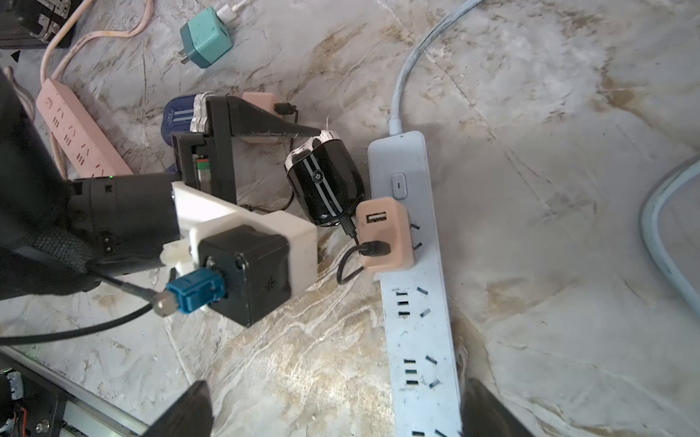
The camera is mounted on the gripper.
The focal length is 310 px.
**Question:** How far away from the viewer does the surface at column 433, row 133 sit?
**Answer:** 25.3 centimetres

**Question:** From the camera's point of view, which is nearer: the surface at column 165, row 376 or the pale blue power strip at pixel column 420, row 338?
**Answer:** the pale blue power strip at pixel column 420, row 338

**Question:** How far away does the pink adapter at pixel column 383, row 234 sit from the point where this was shot?
**Answer:** 17.9 centimetres

**Question:** Which is closest to the camera between the surface at column 7, row 149 and the surface at column 117, row 132?
**Answer:** the surface at column 7, row 149

**Question:** If I drew a straight line from the pale blue power strip at pixel column 420, row 338 to the pink adapter at pixel column 383, row 234, how long would it be?
**Answer:** 7.8 centimetres

**Question:** i need the depth for the surface at column 696, row 35
**Answer:** 20.7 centimetres

**Question:** At what distance from the camera does the surface at column 523, row 275 appear?
**Answer:** 21.9 centimetres

